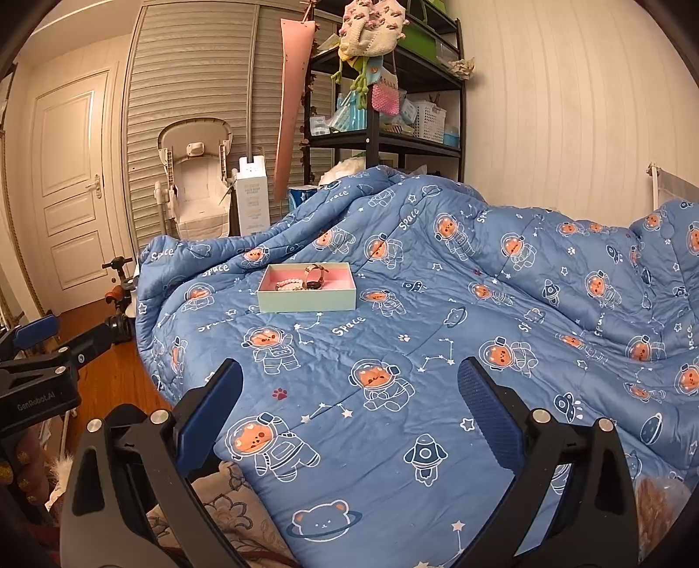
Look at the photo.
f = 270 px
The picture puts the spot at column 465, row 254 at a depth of 661 mm.
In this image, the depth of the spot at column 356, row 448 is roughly 264 mm.
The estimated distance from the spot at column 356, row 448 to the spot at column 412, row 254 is 532 mm.
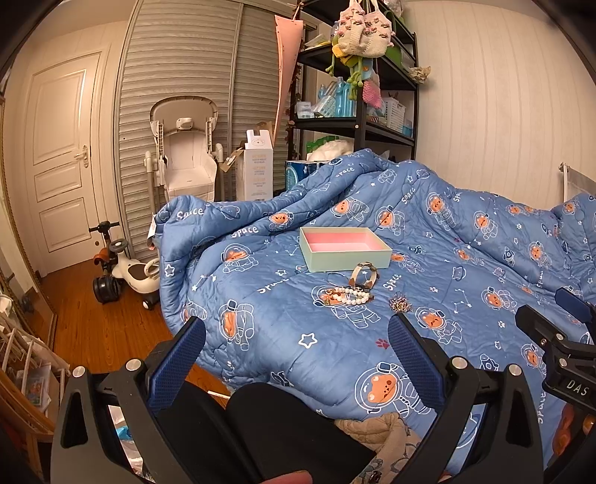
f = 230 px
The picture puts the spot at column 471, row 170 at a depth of 1142 mm.
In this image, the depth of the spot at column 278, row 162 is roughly 2007 mm.
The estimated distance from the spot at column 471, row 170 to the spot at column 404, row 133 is 530 mm.
